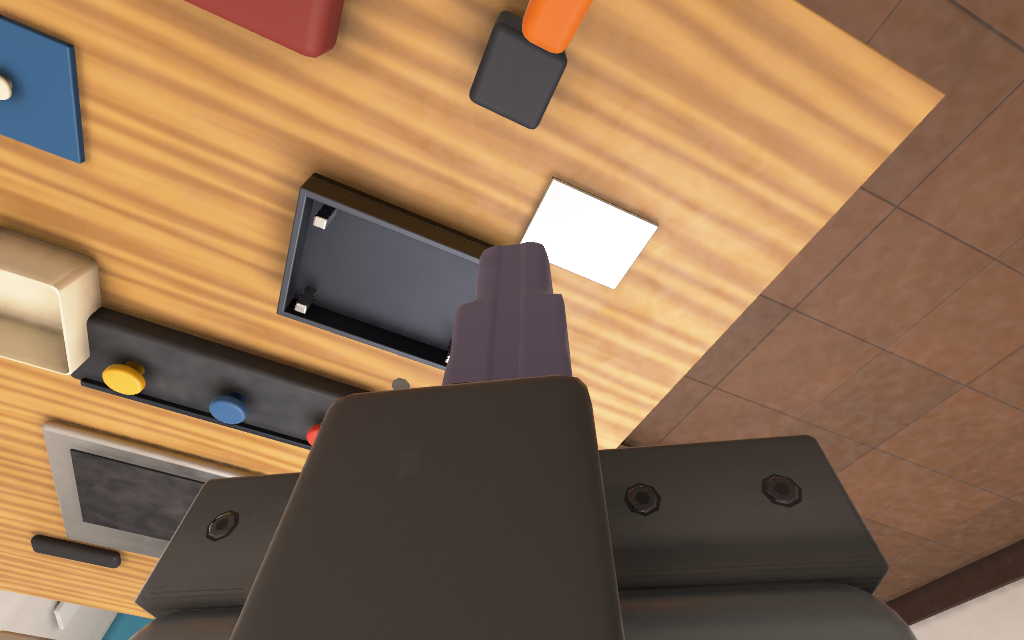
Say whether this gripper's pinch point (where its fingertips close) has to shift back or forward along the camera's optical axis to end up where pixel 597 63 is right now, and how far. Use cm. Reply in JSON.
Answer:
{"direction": "forward", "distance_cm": 25.2}

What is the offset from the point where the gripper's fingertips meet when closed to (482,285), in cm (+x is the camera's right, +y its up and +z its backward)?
(-1.0, -0.3, 2.5)

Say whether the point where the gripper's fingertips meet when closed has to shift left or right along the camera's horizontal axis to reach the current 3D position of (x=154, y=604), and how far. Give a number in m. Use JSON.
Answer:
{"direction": "left", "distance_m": 0.050}

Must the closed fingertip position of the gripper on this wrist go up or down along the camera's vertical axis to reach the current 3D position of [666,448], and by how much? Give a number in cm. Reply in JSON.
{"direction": "down", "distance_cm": 3.1}

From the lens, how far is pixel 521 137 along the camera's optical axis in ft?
1.472

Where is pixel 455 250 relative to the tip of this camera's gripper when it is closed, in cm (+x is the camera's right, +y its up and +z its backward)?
(-5.7, 5.5, -32.2)

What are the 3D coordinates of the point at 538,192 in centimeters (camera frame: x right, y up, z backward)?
(2.6, 12.4, -48.0)

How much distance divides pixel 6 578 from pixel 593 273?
1.407 meters

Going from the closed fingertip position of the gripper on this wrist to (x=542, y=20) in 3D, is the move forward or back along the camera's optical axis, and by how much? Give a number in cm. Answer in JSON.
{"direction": "forward", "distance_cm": 9.4}

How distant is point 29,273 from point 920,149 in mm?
1633

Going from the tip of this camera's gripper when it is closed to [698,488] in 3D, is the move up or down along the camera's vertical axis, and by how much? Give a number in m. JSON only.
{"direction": "down", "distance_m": 0.035}

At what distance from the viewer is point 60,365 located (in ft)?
1.893

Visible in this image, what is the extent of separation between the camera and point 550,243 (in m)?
0.507

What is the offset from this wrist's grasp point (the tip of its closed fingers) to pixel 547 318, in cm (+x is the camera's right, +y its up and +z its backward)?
(0.6, -1.2, 4.2)

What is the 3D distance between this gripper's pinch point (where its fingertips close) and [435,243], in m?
0.332

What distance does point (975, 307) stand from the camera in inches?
56.16

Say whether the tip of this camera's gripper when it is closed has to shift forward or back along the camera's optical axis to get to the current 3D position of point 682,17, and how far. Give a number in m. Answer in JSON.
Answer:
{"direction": "forward", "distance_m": 0.230}

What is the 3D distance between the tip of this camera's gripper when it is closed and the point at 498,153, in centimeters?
33.3

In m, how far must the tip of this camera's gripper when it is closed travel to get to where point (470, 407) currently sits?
0.106

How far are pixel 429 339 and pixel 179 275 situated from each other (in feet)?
0.944
